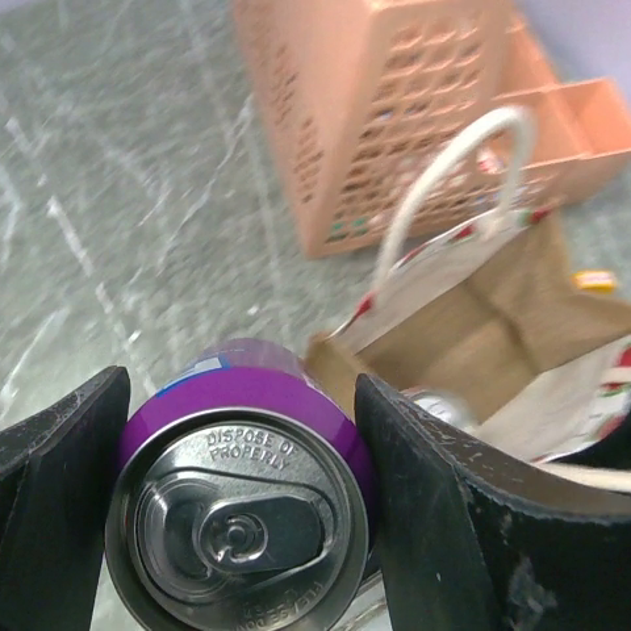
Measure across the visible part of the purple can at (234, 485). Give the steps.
True span ~ 5.4 cm
Edges: (117, 485), (372, 485)
Apparent span = 372 - 117 = 255 px
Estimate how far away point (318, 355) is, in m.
0.329
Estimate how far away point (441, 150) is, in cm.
39.1
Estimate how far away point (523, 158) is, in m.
0.307
